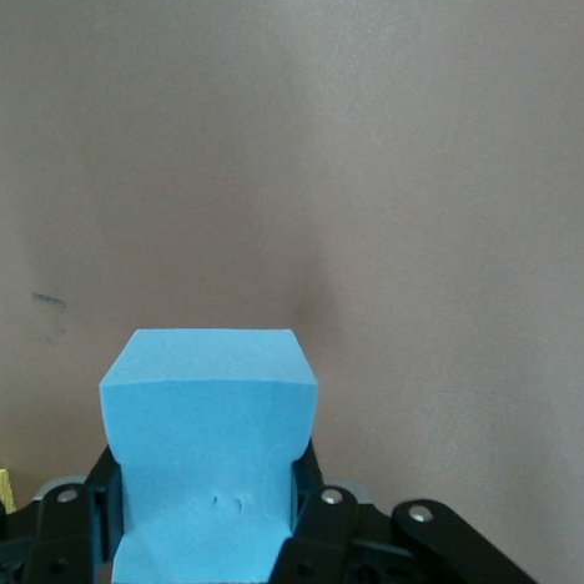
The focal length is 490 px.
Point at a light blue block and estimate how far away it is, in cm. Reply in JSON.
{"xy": [209, 409], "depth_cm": 12.8}
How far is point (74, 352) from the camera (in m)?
0.251
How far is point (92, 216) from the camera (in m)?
0.245
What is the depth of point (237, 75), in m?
0.228
